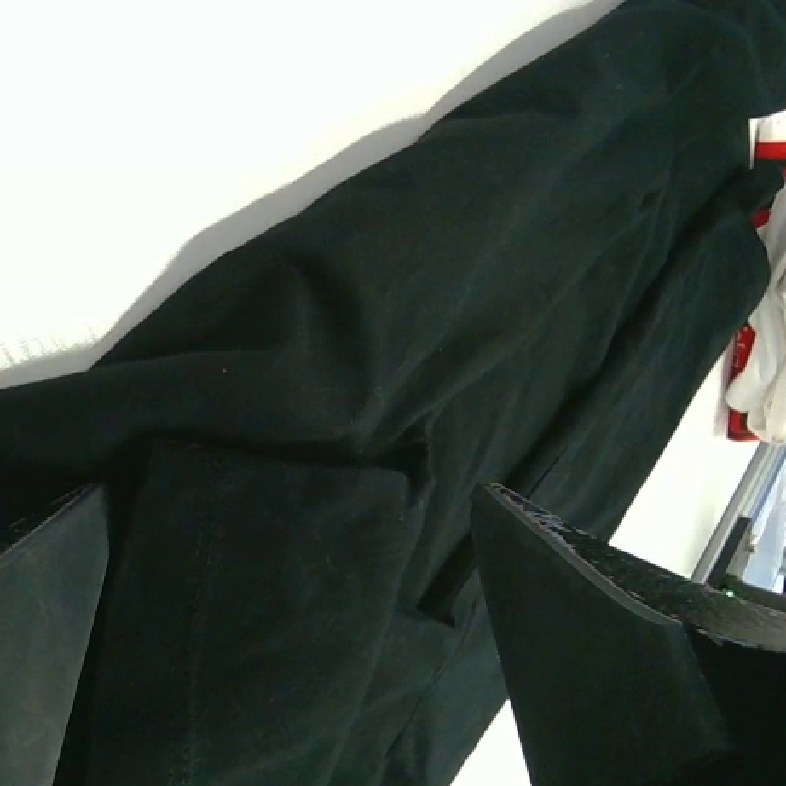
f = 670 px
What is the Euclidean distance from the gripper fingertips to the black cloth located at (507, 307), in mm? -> Something like 129 mm.
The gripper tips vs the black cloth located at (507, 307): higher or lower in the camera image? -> The gripper tips are lower in the camera image.
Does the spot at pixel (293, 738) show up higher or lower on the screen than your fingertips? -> The spot at pixel (293, 738) is lower in the photo.
